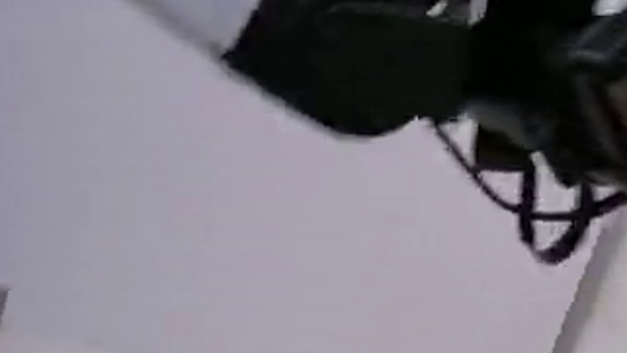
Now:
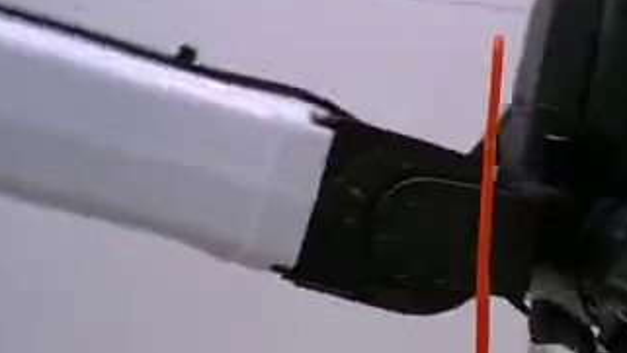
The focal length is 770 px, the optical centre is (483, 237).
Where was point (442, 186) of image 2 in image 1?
moved
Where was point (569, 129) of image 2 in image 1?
moved
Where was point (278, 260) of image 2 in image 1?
moved
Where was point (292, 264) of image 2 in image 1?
moved
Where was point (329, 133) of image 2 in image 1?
moved
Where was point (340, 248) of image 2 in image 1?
moved
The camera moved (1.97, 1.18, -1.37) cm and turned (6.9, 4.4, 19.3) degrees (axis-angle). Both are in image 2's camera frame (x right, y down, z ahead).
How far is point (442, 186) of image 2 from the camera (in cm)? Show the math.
Match in image 1: it moved, so can't triangulate
Depth by eye ≈ 24.5 cm
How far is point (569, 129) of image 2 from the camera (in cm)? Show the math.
Match in image 1: it moved, so can't triangulate
Depth by eye ≈ 26.4 cm
